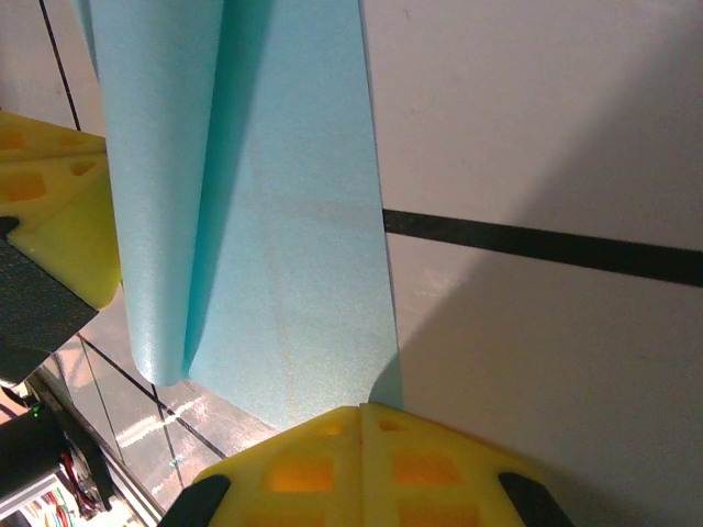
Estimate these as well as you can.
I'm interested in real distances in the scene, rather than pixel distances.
> dist pixel (48, 340) to pixel (173, 232)? A rough figure will do.
Around 5 cm
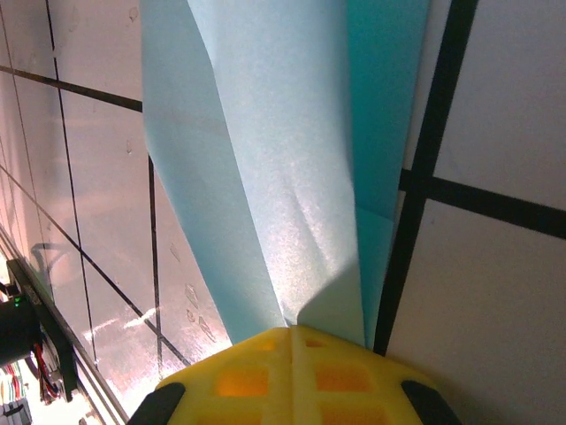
> dist pixel (176, 351) to pixel (260, 136)? A rough figure will do.
Around 11 cm
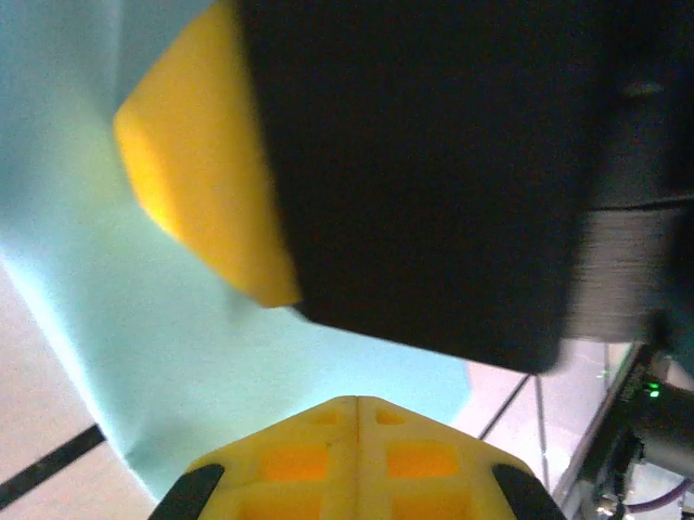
> dist pixel (246, 443) to pixel (216, 284)? A rough figure will do.
Around 3 cm
